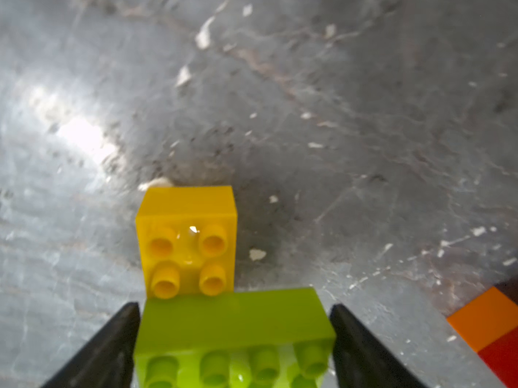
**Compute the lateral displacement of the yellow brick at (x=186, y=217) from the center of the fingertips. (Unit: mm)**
17mm left

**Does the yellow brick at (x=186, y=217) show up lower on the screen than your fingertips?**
no

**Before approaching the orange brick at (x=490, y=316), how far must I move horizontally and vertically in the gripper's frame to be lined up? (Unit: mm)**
140mm right, then 40mm down

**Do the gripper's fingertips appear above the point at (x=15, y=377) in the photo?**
yes

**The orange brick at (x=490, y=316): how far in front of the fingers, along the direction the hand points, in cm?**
2.8cm

